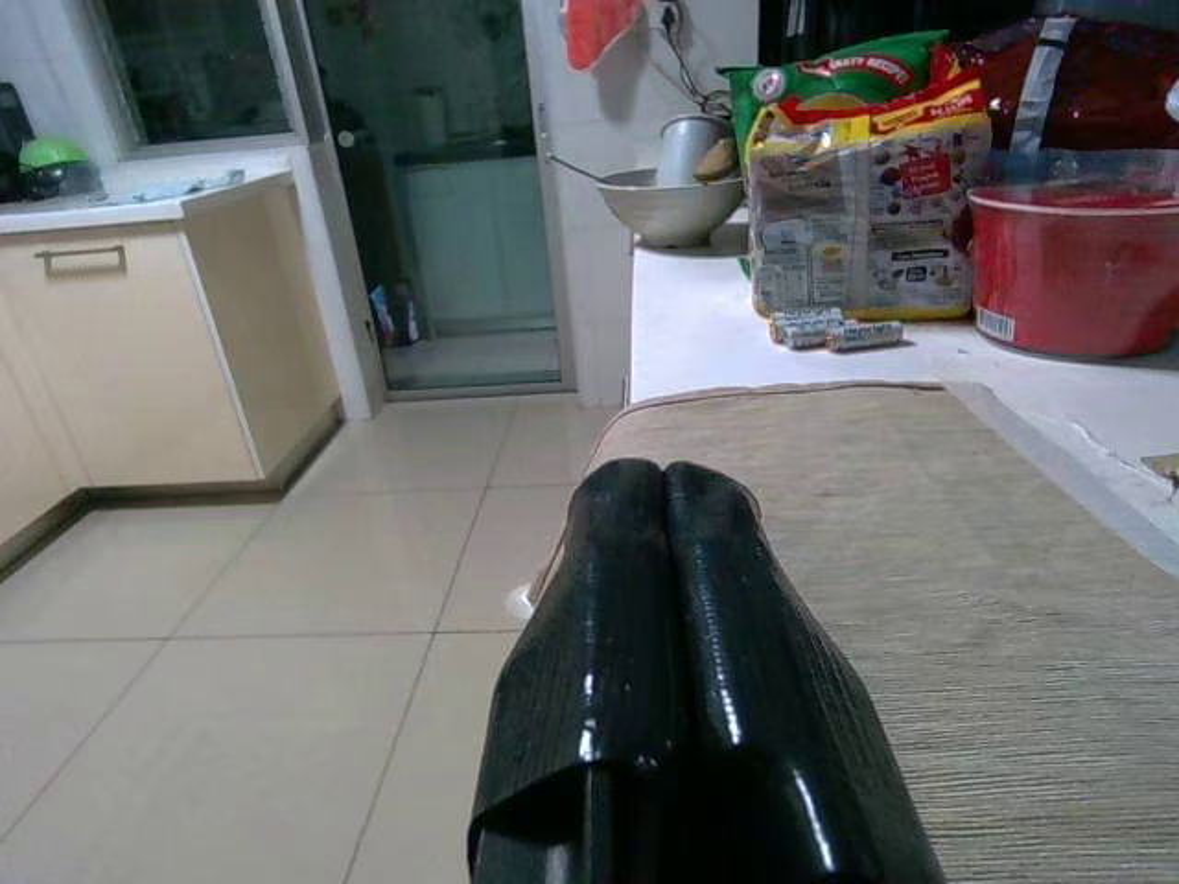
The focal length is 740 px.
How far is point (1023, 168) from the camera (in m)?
0.493
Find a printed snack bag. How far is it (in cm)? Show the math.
Pixel: (857, 192)
Endpoints: (750, 195), (964, 195)
Apparent size = 964 − 750 = 214 px
Physical size ≈ 13.1 cm
Distance from the camera = focal length × physical size / apparent size = 740 × 13.1 / 214 = 45.3 cm
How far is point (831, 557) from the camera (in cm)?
26.8
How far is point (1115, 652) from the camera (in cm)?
21.6
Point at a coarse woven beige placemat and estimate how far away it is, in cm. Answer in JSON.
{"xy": [1004, 627], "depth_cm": 22.9}
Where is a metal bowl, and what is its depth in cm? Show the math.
Pixel: (669, 216)
Endpoints: (605, 202), (729, 215)
Apparent size = √((729 − 605)² + (215 − 202)²) = 125 px
Physical size ≈ 12.3 cm
Distance from the camera = focal length × physical size / apparent size = 740 × 12.3 / 125 = 72.8 cm
